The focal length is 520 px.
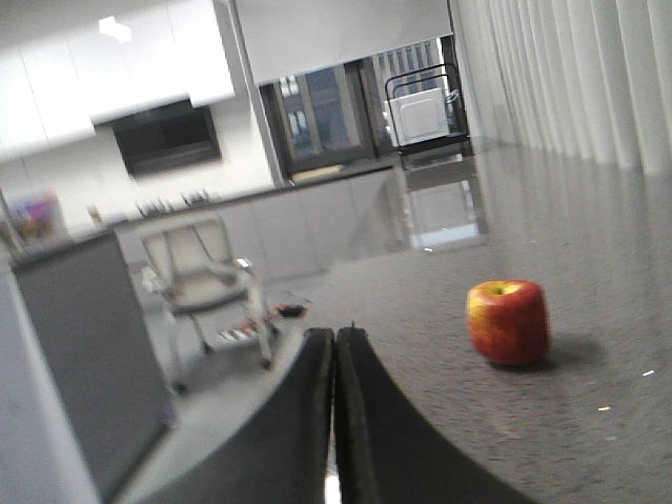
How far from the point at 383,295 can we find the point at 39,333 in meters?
1.543

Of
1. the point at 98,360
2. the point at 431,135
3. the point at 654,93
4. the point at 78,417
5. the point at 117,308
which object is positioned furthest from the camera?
the point at 431,135

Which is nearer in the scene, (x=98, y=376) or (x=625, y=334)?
(x=625, y=334)

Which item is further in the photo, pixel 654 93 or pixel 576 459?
pixel 654 93

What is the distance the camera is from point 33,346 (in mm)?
1775

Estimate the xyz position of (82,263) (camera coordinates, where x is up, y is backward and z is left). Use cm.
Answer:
(-4.5, -207.8, 100.8)

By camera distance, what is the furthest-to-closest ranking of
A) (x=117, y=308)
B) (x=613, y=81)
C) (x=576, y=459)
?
(x=117, y=308), (x=613, y=81), (x=576, y=459)

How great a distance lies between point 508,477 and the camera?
310 millimetres

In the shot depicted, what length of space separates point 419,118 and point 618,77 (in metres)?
1.556

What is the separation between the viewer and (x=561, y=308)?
52.6 cm

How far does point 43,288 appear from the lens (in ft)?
6.082

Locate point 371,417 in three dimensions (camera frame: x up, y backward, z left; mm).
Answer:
(-27, -87, -6)

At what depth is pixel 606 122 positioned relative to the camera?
132.3 centimetres

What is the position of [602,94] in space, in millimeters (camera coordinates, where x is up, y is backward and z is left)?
(395, -1296, -664)

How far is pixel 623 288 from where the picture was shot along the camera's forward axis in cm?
53.4

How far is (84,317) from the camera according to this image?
2.033 metres

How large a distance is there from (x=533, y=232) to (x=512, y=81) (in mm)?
1597

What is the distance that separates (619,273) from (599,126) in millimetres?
937

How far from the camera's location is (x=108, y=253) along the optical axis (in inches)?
88.79

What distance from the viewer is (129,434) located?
2.168 meters

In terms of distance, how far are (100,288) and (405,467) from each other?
2.304 meters

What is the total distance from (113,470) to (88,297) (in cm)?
67.2

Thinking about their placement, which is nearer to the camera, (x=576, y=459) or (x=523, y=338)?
(x=576, y=459)
